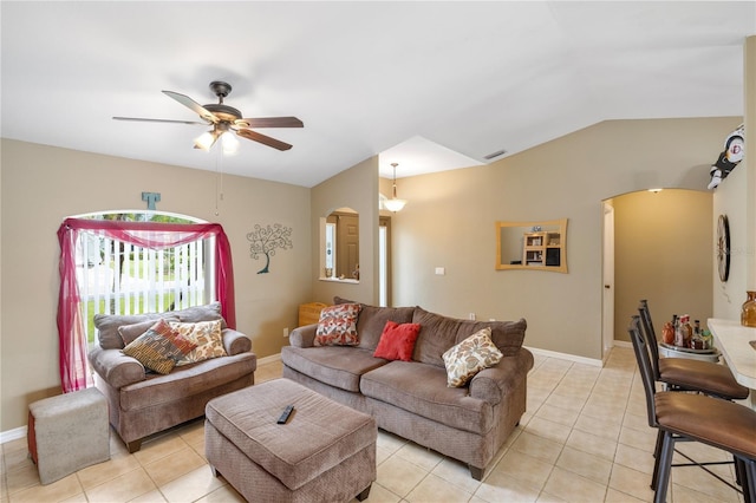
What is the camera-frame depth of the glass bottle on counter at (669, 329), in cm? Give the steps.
Edge pixels: (672, 315), (668, 345)
Physical span across the view ≈ 29.8 cm
Apparent span = √((672 - 668)² + (345 - 315)²) = 30 px
Focal length ≈ 340 px
Distance = focal length × physical span / apparent span = 340 × 29.8 / 30 = 337.7 cm
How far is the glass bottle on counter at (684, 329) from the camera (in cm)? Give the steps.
Edge pixels: (684, 314), (684, 347)
Physical span across the view ≈ 31.0 cm
Apparent span = 347 - 314 = 33 px
Distance = focal length × physical span / apparent span = 340 × 31.0 / 33 = 319.4 cm
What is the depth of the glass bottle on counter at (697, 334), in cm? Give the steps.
Edge pixels: (698, 319), (698, 349)
Physical span across the view ≈ 27.8 cm
Apparent span = 349 - 319 = 30 px
Distance = focal length × physical span / apparent span = 340 × 27.8 / 30 = 315.1 cm
